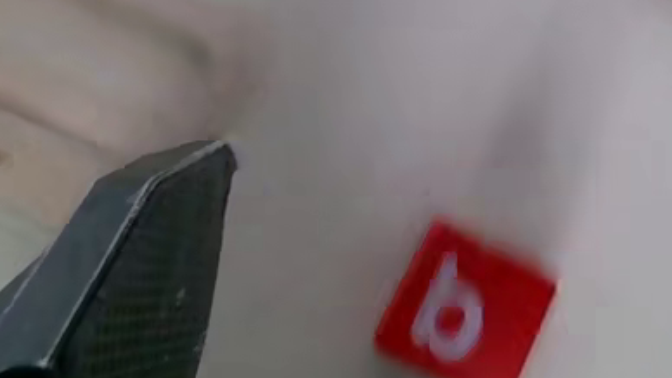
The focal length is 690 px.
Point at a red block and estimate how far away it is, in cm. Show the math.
Pixel: (461, 319)
Opposite edges: (401, 281), (530, 346)
Span in the image = sqrt((530 - 401)^2 + (346 - 281)^2) = 144 px
Actual span: about 3.0 cm
Distance = focal length * actual span / span in the image = 690 * 3.0 / 144 = 14.4 cm
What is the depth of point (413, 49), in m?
0.170
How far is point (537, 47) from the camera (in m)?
0.173
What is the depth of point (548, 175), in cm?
16.0
